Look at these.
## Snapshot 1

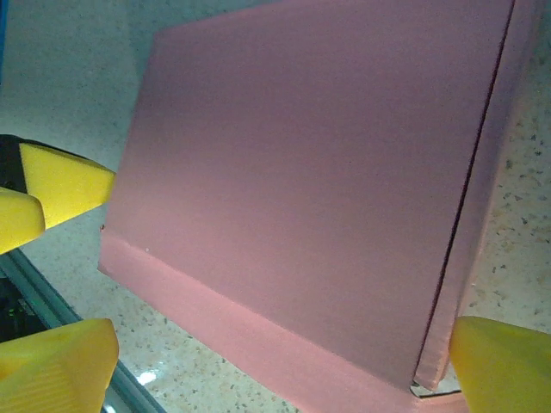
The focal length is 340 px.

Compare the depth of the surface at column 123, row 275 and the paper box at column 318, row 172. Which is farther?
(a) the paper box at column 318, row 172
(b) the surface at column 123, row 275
(b)
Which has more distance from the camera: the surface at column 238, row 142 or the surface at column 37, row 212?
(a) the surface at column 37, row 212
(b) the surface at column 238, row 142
(b)
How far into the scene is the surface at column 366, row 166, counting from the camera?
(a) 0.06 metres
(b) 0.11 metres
(b)
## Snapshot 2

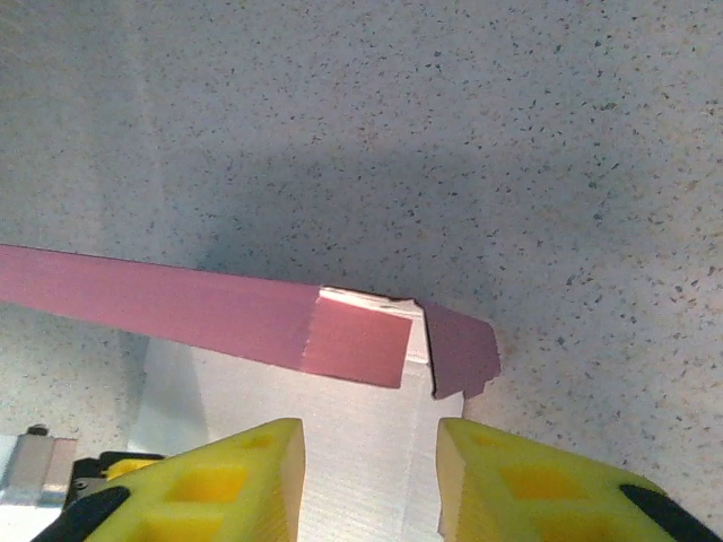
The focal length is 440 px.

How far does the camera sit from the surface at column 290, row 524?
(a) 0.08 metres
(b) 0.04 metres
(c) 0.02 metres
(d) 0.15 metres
(a)
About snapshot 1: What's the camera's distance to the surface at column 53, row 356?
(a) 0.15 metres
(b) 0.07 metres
(b)
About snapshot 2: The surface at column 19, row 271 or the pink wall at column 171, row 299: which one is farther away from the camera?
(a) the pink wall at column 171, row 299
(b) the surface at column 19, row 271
(b)
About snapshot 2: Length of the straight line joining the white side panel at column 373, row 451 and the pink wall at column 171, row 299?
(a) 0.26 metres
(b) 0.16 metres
(b)
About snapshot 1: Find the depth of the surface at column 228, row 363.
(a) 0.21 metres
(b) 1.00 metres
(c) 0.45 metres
(a)
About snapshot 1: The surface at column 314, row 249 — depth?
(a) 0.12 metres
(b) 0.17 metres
(a)
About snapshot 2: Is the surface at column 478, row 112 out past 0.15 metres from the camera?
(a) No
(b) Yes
(b)
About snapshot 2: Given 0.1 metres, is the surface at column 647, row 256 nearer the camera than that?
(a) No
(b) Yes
(a)
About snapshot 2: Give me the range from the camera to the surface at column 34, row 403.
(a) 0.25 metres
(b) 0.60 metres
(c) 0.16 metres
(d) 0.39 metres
(d)
